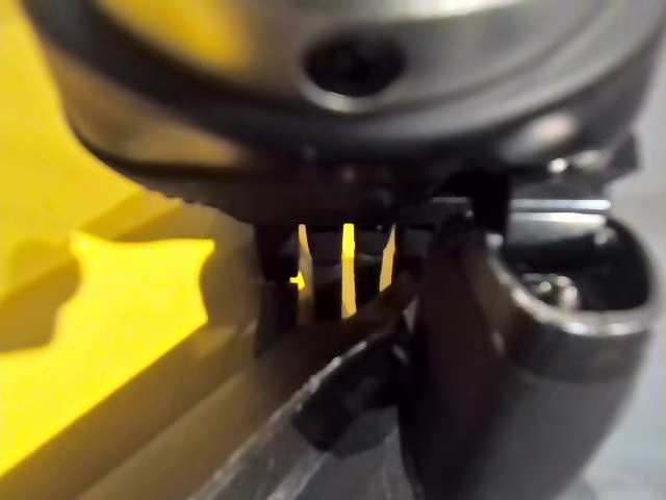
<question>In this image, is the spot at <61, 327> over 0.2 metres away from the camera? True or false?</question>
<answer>false</answer>
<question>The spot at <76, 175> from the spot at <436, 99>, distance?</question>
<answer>About 0.097 metres apart.</answer>
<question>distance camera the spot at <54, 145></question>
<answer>The camera is 0.082 metres from the spot at <54, 145>.</answer>
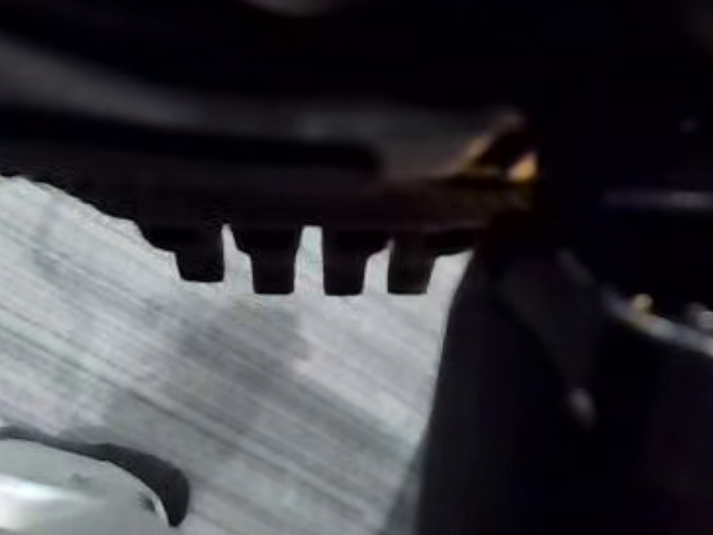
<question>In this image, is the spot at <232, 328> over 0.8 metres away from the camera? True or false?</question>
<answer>false</answer>
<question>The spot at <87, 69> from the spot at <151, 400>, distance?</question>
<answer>About 0.571 metres apart.</answer>
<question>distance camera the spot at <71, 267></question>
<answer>The camera is 0.563 metres from the spot at <71, 267>.</answer>
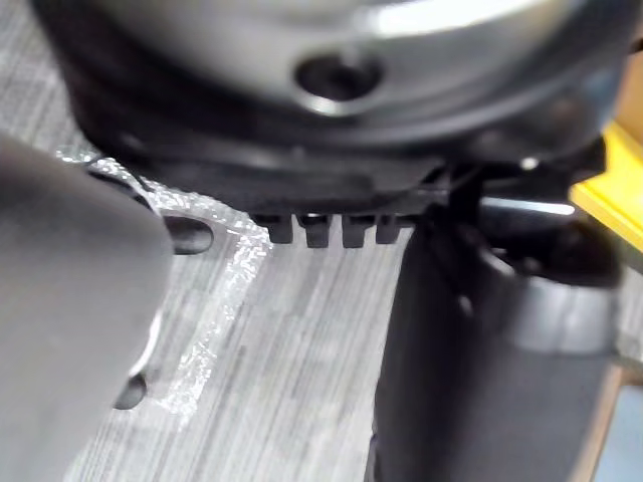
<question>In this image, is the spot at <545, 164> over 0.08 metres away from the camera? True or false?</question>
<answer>false</answer>
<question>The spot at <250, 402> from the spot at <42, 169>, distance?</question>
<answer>About 0.657 metres apart.</answer>
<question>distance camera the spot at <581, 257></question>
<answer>The camera is 0.045 metres from the spot at <581, 257>.</answer>
